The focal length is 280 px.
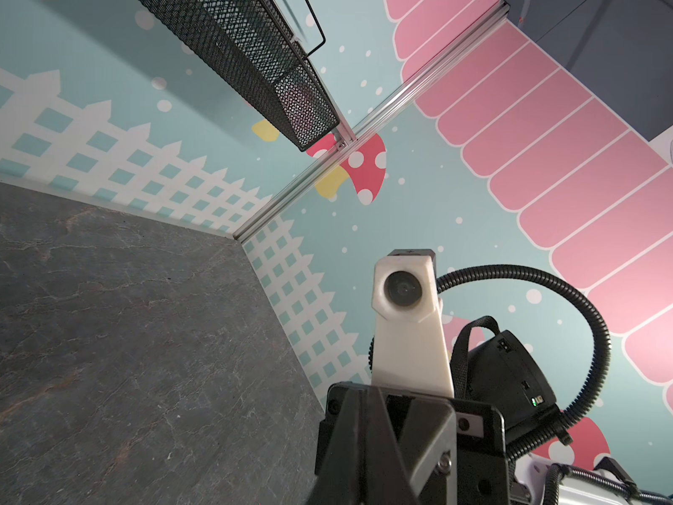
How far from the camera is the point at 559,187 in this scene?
0.60 meters

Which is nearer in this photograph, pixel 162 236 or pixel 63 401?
pixel 63 401

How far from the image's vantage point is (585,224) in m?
0.58

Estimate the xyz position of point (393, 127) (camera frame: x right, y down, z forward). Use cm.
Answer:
(16.5, -33.1, 77.2)

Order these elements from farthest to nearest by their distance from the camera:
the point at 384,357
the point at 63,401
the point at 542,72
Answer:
the point at 542,72 → the point at 63,401 → the point at 384,357

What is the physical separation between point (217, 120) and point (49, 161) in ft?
0.84

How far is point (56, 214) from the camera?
1.481ft

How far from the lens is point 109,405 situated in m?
0.37

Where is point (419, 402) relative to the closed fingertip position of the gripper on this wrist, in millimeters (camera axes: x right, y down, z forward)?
(34, 20, 41)

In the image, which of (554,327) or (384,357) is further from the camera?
(554,327)

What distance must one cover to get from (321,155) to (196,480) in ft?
2.29

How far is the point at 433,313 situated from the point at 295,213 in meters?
0.74

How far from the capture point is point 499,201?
2.124 feet

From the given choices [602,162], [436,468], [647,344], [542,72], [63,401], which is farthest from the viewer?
[542,72]

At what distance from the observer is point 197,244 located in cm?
68.4

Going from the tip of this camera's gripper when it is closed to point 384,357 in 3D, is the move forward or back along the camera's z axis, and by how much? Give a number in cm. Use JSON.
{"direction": "forward", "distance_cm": 6.7}

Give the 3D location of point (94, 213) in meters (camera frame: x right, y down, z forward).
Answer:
(-0.401, -0.063, 0.505)

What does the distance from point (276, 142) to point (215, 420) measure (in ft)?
1.78

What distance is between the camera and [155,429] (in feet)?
1.28

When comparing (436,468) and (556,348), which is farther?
(556,348)

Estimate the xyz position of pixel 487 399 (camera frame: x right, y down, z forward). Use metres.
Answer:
(0.110, 0.099, 0.198)

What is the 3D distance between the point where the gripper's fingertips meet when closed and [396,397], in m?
0.07

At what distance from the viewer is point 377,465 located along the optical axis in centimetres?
6.4

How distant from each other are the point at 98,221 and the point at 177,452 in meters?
0.36

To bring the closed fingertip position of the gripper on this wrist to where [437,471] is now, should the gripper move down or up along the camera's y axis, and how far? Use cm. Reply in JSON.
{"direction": "down", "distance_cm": 4.1}

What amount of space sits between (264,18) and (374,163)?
0.43 metres

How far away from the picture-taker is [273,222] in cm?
88.2
